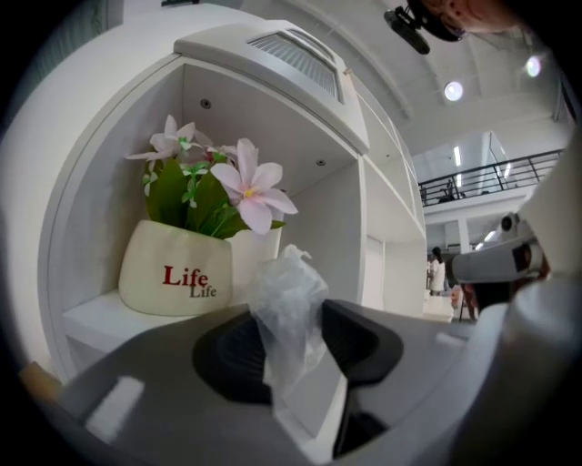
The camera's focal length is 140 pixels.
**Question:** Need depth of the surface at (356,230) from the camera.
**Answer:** Close to 168 millimeters.

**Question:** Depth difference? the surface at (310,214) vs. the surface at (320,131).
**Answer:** Approximately 106 millimeters.

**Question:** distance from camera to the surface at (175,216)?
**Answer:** About 107 millimeters.

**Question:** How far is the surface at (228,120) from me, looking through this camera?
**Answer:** 141 millimeters or so.

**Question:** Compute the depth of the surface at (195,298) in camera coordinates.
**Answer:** I'd estimate 100 millimeters.

